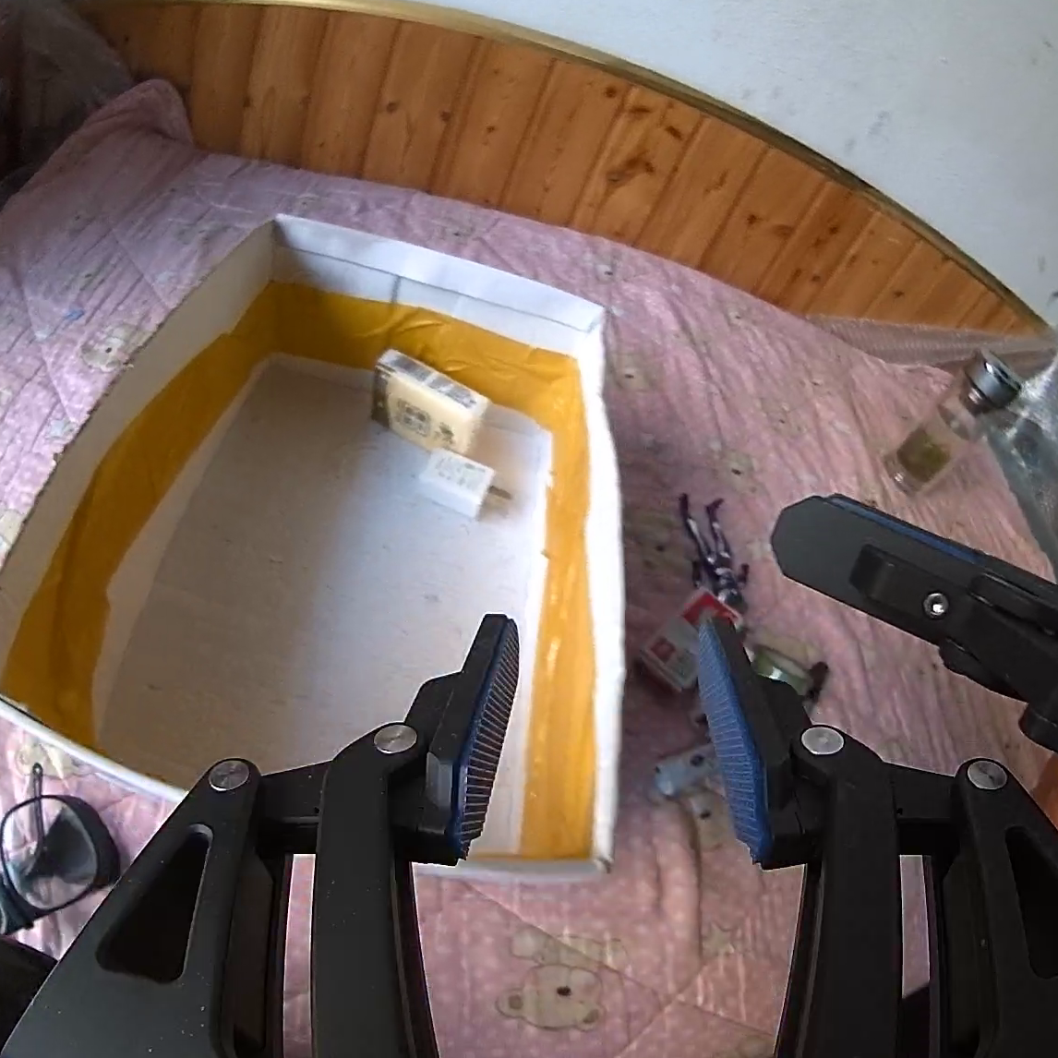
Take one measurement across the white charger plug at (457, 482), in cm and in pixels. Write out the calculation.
True size ≈ 4.1 cm
Opposite edges: (424, 468), (486, 495)
Size in pixels = sqrt((486 - 424)^2 + (495 - 468)^2) = 68 px
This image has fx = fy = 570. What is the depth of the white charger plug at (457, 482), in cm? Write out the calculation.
Distance = focal length * true size / size in pixels = 570 * 4.1 / 68 = 34.4 cm
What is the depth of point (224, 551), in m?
0.27
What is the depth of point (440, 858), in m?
0.06
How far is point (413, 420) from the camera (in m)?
0.35
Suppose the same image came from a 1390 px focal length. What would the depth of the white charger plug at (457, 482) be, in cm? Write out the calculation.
Distance = focal length * true size / size in pixels = 1390 * 4.1 / 68 = 83.8 cm
